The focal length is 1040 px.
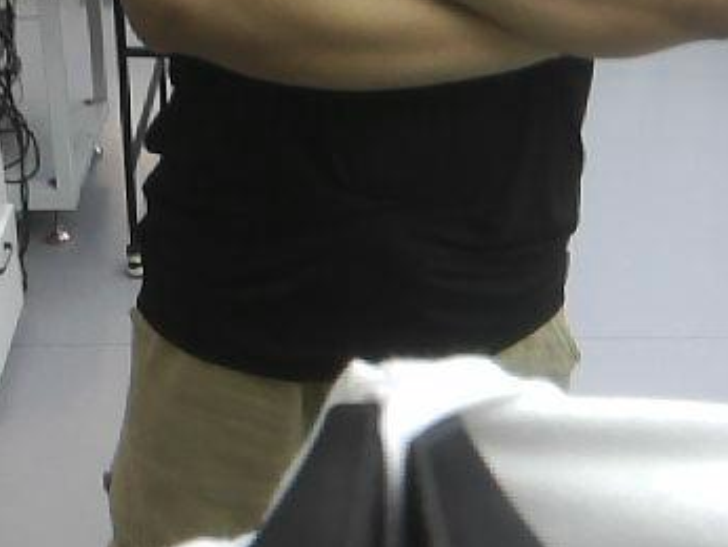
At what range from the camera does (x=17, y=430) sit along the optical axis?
1.98m

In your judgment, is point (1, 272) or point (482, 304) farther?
point (1, 272)

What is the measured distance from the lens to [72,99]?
9.398 feet

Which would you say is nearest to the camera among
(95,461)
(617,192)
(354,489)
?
(354,489)

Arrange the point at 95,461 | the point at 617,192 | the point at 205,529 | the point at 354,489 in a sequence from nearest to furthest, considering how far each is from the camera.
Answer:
the point at 354,489 → the point at 205,529 → the point at 95,461 → the point at 617,192

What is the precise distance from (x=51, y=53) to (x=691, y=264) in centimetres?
167.7

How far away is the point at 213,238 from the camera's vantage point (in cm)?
68.9

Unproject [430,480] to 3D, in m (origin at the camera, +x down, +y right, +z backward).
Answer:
(0.019, 0.006, -0.097)

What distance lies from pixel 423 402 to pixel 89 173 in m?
3.02

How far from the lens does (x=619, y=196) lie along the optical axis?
2.94 metres

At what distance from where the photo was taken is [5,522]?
1.77 metres

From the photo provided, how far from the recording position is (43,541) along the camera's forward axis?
1733 mm

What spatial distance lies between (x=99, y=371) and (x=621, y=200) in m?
1.53

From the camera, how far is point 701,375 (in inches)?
85.04

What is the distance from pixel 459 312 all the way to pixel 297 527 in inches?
25.04

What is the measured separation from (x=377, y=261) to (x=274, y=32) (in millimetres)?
200

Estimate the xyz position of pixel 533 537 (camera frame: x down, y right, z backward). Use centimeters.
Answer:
(2.2, 1.4, -8.9)

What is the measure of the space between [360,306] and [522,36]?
224 mm

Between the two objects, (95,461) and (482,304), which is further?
(95,461)

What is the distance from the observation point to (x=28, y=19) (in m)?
2.62

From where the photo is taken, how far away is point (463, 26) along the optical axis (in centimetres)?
55.1

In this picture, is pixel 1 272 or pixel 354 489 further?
pixel 1 272

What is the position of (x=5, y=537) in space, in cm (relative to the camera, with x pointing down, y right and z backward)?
(42.4, -57.7, -174.0)
